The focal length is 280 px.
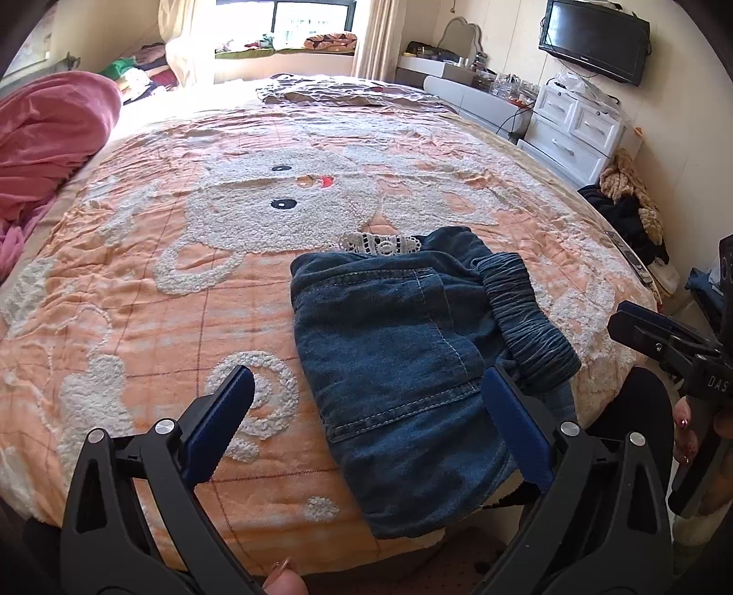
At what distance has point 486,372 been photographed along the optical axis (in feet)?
0.339

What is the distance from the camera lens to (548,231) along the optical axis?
37.7 centimetres

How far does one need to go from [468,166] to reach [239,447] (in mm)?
535

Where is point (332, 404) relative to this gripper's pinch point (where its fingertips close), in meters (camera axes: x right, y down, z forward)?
(-0.017, 0.023, 0.007)

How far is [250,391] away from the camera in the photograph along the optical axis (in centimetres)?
10.3

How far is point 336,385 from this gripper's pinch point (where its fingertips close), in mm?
23

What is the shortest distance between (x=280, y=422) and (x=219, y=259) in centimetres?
16.6

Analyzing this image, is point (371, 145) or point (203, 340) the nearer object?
point (203, 340)

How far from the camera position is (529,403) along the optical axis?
0.077m

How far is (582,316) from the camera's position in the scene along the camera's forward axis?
0.246 meters

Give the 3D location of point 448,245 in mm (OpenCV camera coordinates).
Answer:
(75, -42, 246)

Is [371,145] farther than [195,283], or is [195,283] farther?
[371,145]

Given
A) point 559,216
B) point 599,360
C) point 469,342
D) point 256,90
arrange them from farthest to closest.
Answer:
point 256,90 > point 559,216 > point 599,360 > point 469,342

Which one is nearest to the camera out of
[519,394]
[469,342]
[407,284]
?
[519,394]

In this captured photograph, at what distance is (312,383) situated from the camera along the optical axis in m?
0.150

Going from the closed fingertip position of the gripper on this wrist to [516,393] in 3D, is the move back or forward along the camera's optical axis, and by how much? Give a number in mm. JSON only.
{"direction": "back", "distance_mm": 47}

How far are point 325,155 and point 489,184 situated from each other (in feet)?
0.929

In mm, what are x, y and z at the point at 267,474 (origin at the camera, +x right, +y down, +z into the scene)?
(-56, 104, 129)

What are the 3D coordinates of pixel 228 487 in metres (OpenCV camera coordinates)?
(-0.079, 0.112, 0.119)

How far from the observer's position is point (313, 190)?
0.339 m

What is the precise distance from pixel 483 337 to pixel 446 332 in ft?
0.075

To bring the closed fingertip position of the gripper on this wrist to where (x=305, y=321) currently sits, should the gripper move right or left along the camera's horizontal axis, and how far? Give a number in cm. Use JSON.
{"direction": "left", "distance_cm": 3.7}

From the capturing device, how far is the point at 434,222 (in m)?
0.330

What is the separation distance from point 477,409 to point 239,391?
0.108 meters

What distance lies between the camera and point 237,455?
131mm

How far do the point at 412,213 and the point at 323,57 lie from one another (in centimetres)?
281.9

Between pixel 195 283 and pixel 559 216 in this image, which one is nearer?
pixel 195 283
